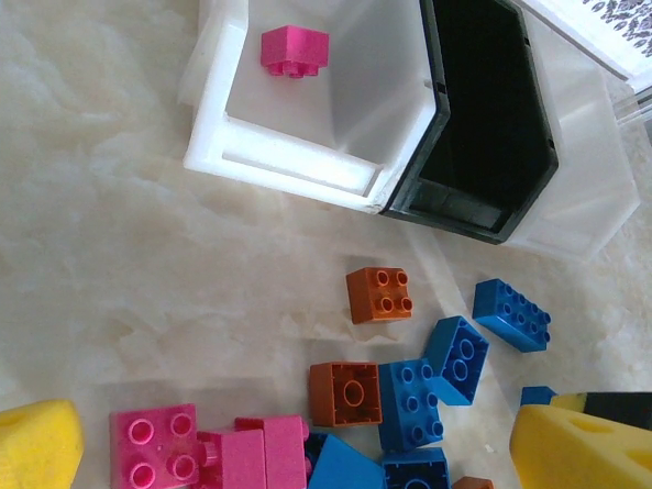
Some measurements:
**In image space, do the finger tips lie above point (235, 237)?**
no

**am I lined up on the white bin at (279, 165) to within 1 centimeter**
no

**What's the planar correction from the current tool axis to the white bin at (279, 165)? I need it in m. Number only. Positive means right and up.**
[-0.009, 0.020]

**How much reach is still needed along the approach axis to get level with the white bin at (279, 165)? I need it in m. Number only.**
0.158

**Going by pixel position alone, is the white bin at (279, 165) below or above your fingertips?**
above

